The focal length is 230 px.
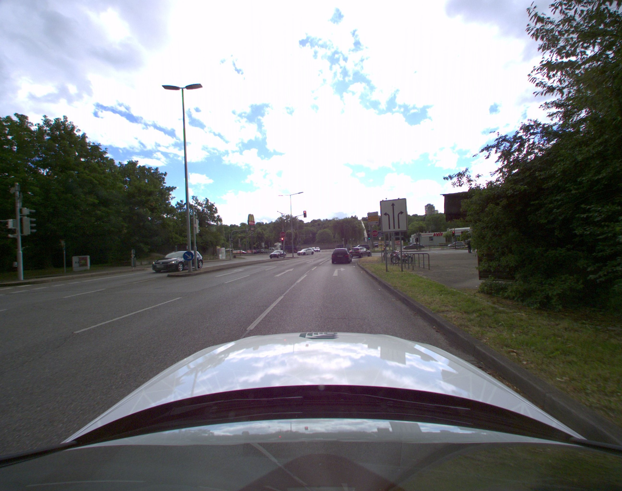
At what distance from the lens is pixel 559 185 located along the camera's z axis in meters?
4.46

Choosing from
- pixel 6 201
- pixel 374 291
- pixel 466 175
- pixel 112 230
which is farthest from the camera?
pixel 112 230

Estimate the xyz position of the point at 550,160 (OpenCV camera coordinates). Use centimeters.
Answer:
(518, -181, 514)

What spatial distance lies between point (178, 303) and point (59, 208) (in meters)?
23.8

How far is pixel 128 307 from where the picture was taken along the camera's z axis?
20.2ft

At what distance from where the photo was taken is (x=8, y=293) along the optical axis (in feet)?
29.9

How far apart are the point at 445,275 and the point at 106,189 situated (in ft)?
114

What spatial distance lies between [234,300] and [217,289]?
7.34 feet

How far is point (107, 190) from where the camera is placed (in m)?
24.1

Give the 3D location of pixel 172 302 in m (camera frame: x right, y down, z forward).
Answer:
(-4.05, 1.64, 6.61)

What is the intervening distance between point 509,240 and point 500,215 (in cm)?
65

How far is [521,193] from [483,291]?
2.52 m

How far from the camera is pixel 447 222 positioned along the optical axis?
20.0ft

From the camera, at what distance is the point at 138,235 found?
28226 mm

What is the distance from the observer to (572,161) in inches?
165

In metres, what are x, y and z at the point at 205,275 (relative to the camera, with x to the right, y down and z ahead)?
(-6.50, 1.81, 13.73)

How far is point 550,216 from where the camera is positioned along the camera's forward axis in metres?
4.79

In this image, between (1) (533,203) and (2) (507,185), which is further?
(1) (533,203)

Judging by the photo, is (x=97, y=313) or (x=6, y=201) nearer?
(x=97, y=313)

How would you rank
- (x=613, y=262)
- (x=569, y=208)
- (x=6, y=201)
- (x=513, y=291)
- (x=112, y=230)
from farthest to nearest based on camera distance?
(x=112, y=230) > (x=6, y=201) > (x=513, y=291) > (x=569, y=208) > (x=613, y=262)

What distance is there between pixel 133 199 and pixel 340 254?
943 inches

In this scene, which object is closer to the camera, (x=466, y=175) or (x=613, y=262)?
(x=613, y=262)

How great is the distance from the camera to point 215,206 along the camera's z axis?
38979 mm
